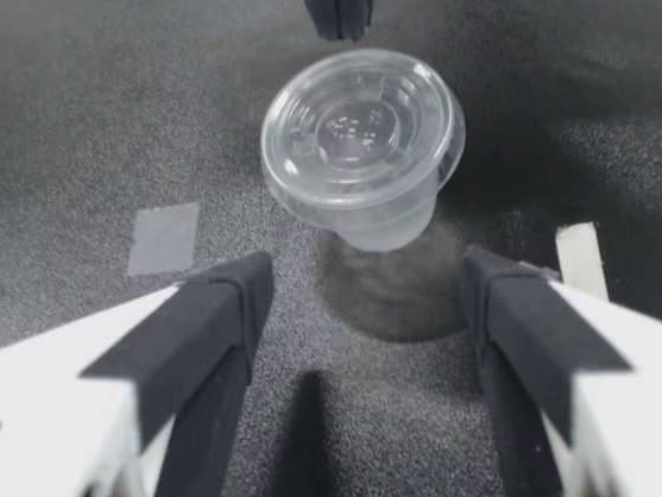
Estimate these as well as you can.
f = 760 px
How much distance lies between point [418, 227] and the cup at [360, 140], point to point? 1.3in.
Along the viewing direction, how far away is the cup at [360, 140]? 6.3in.
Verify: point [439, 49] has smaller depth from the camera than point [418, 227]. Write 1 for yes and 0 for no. 0
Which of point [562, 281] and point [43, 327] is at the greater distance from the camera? Point [43, 327].
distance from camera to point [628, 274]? 6.7in.
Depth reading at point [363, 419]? 6.6in.
